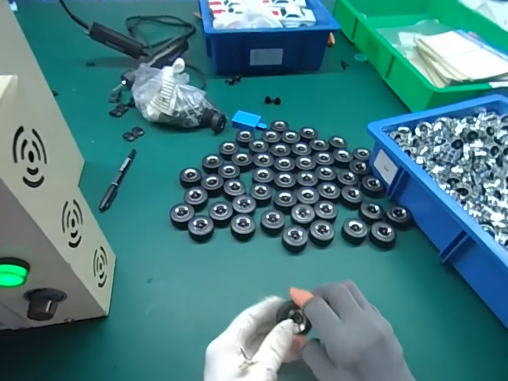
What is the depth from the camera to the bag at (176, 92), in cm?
63.4
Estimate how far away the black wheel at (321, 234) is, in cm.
49.1
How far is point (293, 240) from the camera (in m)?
0.474
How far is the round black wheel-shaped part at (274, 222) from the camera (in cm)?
50.3
